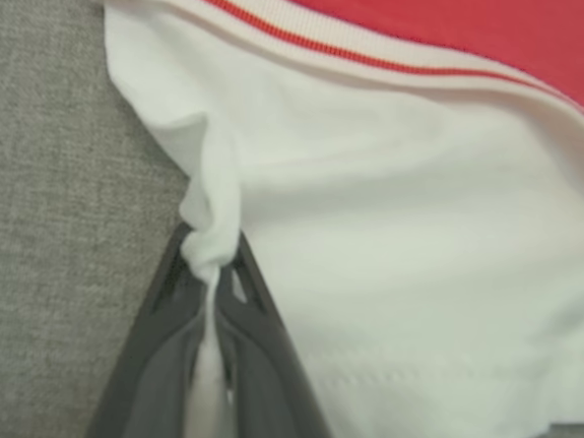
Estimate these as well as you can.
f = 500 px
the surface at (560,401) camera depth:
11.0 centimeters
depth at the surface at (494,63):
12.4 centimeters
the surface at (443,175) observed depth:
11.5 centimeters
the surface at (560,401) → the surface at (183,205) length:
8.5 centimeters
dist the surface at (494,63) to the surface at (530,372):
6.8 centimeters
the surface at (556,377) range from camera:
11.1 centimeters
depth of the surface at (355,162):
10.7 centimeters
